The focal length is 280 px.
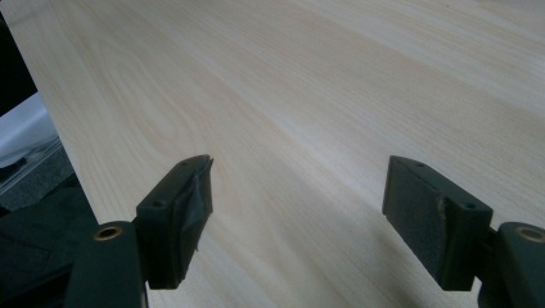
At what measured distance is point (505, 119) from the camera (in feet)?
0.428

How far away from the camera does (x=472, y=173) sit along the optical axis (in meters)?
0.124

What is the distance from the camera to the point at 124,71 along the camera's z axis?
21.9 cm

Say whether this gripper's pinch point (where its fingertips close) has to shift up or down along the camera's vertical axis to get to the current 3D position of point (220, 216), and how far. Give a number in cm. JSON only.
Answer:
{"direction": "down", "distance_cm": 2.6}

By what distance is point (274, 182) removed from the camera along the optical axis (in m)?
0.145

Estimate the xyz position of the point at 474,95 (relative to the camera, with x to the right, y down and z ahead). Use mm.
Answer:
(102, -29, 140)

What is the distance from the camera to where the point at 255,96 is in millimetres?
174

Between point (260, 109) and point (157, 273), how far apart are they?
11.7cm

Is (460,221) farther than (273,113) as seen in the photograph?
No

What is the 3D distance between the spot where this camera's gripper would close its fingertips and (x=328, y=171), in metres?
0.034

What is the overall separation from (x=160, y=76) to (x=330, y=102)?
5.04 inches

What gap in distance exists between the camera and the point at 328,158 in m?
0.144

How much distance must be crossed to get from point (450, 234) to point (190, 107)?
0.159 metres

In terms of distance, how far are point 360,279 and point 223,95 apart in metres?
0.131

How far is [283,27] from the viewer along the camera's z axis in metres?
0.197

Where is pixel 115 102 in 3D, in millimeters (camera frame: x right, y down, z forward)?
(-115, -38, 205)

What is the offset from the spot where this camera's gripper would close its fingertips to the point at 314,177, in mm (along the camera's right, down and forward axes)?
(12, 5, 28)

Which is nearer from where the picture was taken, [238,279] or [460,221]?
[460,221]

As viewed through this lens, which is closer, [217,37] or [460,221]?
[460,221]

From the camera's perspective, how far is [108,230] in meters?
0.064

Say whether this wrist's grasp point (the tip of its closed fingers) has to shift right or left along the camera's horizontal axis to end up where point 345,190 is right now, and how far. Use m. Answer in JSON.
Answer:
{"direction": "right", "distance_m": 0.026}

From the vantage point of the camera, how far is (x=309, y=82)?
0.554 ft

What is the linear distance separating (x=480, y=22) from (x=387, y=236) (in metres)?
0.137

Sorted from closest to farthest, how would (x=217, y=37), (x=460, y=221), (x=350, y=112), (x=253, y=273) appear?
(x=460, y=221) < (x=253, y=273) < (x=350, y=112) < (x=217, y=37)

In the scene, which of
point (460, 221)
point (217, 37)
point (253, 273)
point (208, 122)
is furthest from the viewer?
point (217, 37)

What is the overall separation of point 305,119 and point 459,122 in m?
0.076

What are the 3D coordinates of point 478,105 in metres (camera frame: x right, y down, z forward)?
(0.102, -0.024, 0.137)
